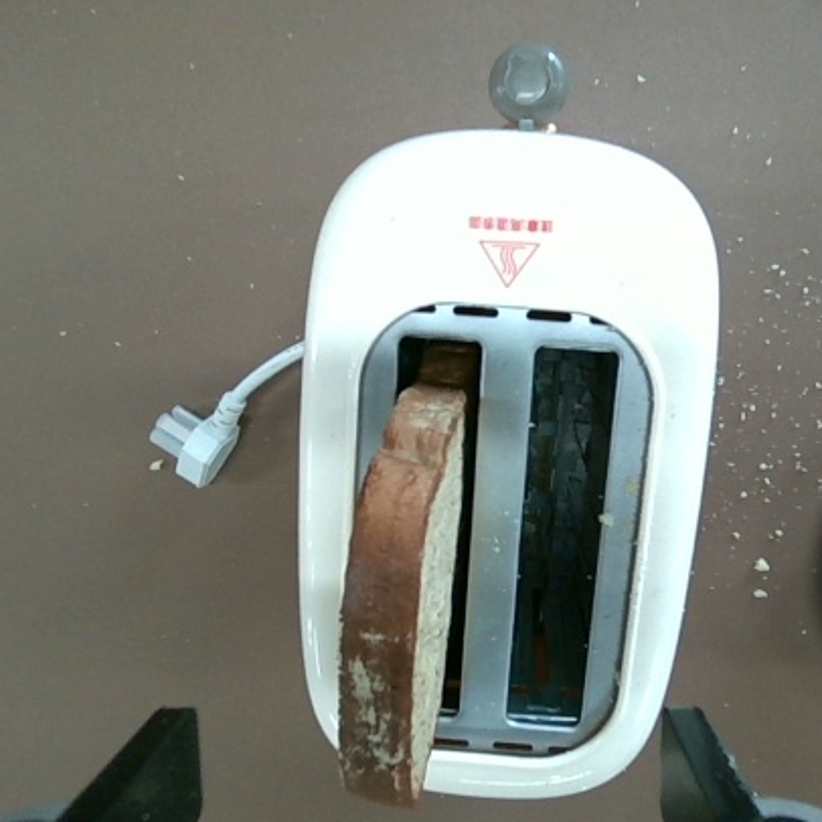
The separation between the fingertips and the toaster at (x=671, y=337) measures 13 centimetres.
From the fingertips, the distance to the slice at (x=401, y=604) comes to 3 centimetres.
